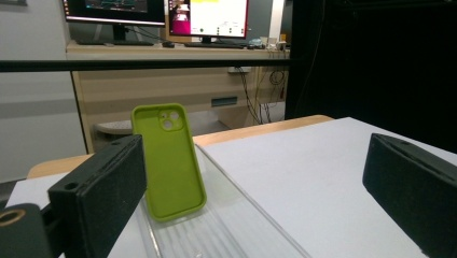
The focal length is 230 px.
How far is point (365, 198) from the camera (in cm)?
36.0
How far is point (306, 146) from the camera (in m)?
0.523
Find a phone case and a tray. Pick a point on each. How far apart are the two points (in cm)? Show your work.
Phone case: at (168, 161), depth ≈ 31.7 cm
Tray: at (237, 226), depth ≈ 29.5 cm
Difference across the image ≈ 12.1 cm
Depth difference = 31.7 - 29.5 = 2.2 cm
Straight-line distance = √(difference across the image² + depth difference²) = √(12.1² + 2.2²) = 12.3 cm
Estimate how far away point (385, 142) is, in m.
0.083
